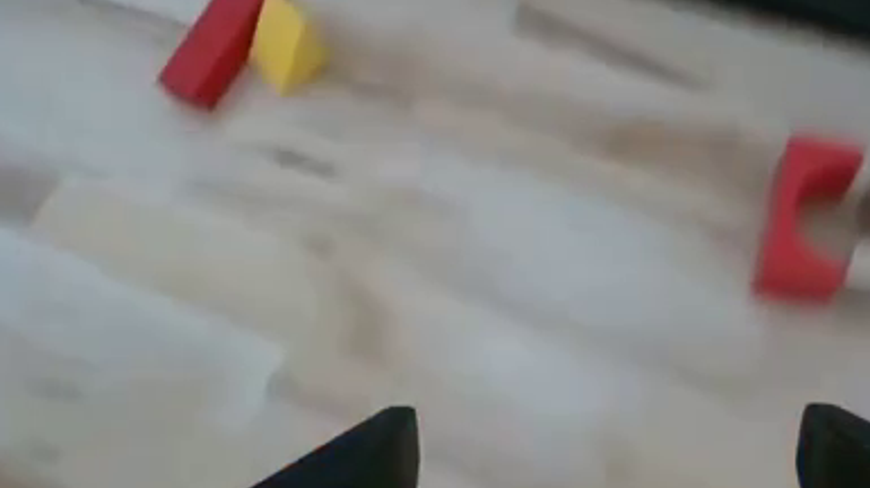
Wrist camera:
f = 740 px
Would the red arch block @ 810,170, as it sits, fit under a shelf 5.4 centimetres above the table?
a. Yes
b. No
a
